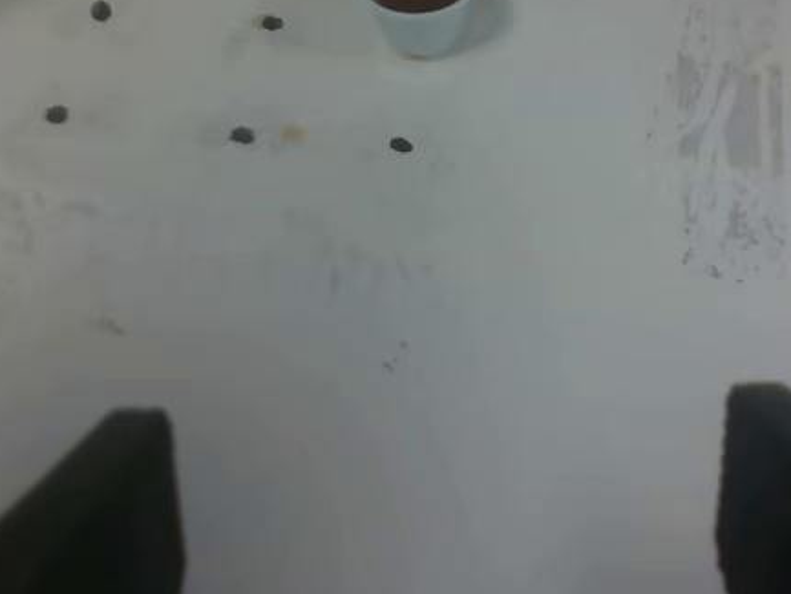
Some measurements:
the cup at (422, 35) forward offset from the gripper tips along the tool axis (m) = 0.389
